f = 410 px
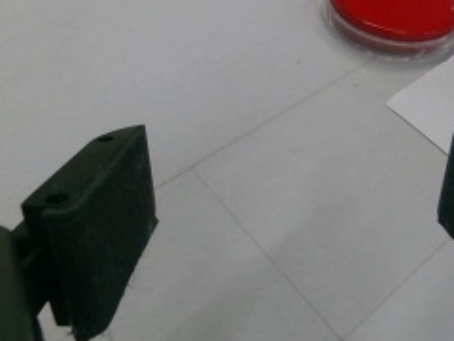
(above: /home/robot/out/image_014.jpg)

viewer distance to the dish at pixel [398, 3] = 0.22 metres
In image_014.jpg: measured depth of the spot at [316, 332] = 0.14 metres
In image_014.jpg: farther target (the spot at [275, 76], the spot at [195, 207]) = the spot at [275, 76]
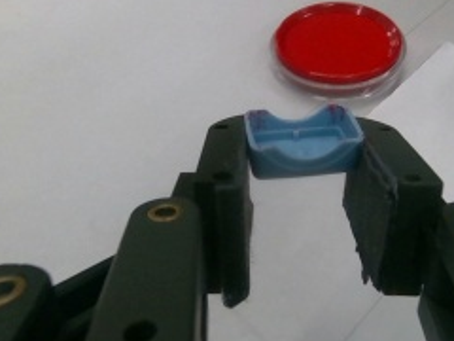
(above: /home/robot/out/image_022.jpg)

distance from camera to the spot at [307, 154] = 0.08 metres
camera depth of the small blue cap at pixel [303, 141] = 0.09 metres
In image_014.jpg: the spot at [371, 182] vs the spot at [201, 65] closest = the spot at [371, 182]
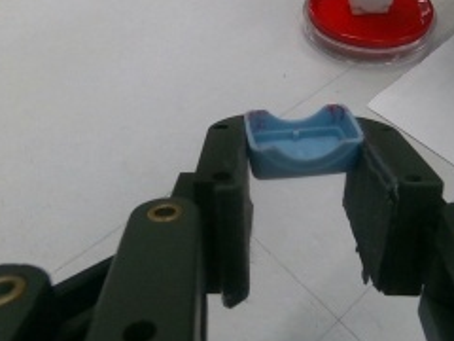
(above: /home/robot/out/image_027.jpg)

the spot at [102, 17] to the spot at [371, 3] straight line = 0.17 metres
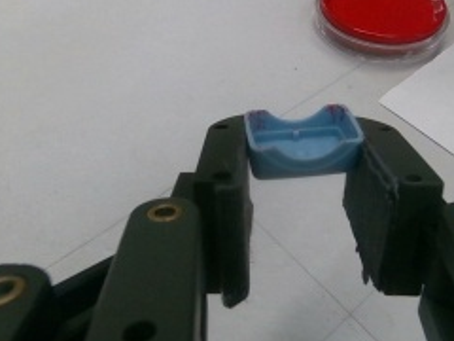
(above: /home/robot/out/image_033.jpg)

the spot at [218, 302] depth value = 0.16 metres
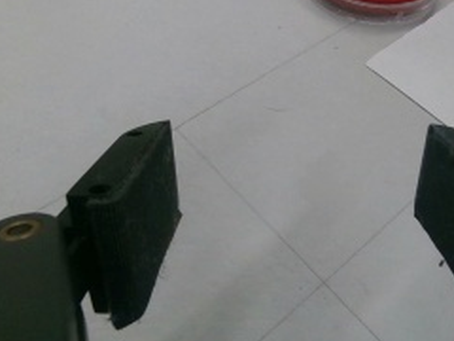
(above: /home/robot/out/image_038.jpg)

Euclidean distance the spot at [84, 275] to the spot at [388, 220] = 0.12 metres
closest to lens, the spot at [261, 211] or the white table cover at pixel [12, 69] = the spot at [261, 211]
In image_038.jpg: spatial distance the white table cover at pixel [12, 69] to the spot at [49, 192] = 0.08 metres
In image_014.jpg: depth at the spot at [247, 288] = 0.15 metres
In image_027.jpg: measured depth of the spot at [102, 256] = 0.18 metres
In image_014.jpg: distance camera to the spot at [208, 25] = 0.24 metres
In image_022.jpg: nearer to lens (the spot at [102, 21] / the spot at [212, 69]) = the spot at [212, 69]
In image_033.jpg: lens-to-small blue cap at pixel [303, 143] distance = 0.09 metres
